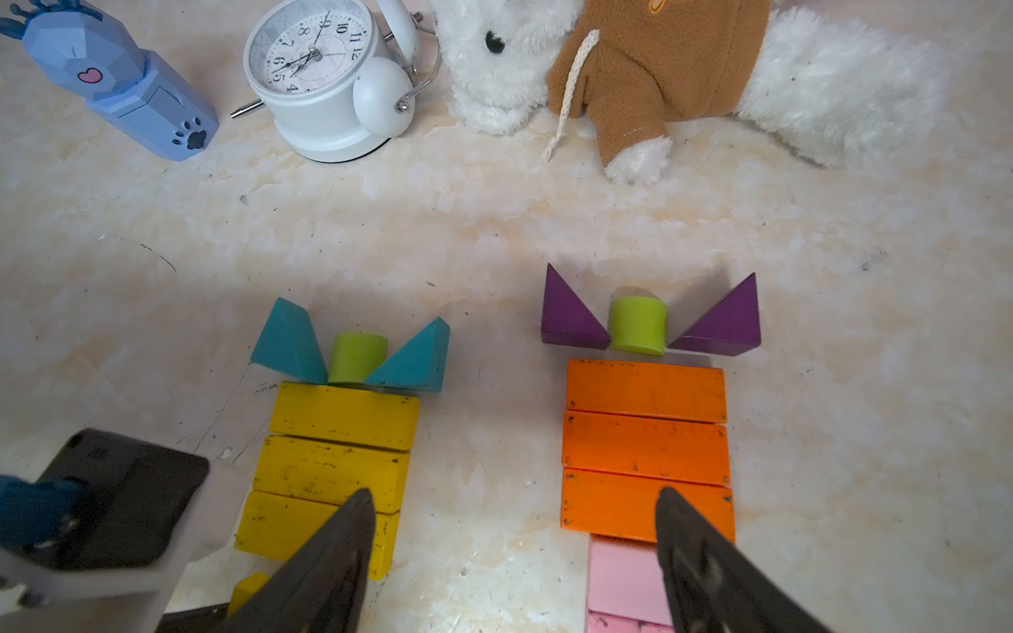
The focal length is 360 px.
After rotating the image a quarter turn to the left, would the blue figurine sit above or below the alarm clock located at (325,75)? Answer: below
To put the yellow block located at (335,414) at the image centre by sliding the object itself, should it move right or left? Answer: right
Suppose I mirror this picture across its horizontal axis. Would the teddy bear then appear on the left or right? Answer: right
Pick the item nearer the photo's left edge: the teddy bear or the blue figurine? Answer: the blue figurine
